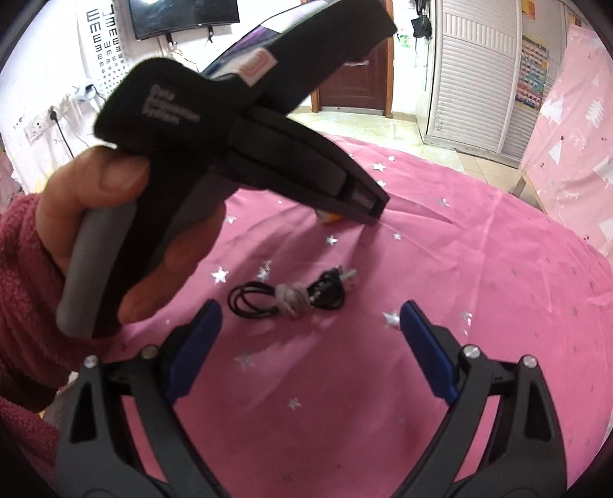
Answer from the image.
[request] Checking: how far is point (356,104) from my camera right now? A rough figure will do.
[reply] 229 cm
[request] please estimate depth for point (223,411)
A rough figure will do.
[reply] 10 cm
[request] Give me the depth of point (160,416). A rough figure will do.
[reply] 4 cm
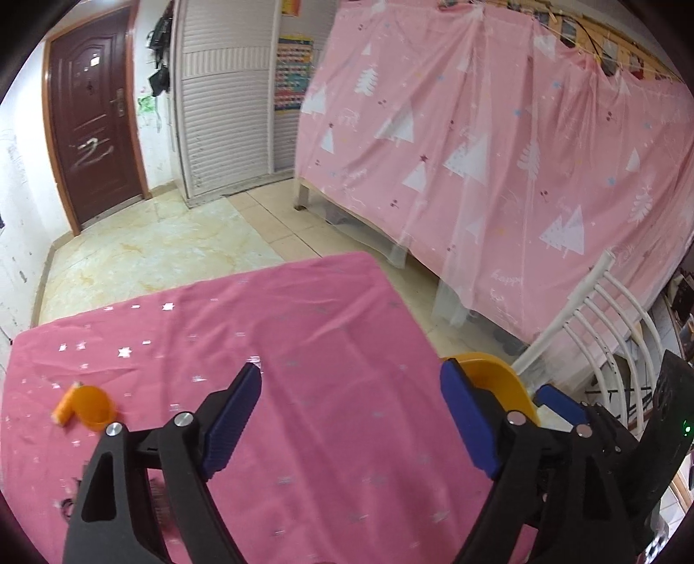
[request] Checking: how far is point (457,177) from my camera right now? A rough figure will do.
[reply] 98 cm
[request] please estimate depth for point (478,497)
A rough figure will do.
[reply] 15 cm
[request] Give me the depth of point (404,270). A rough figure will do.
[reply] 149 cm
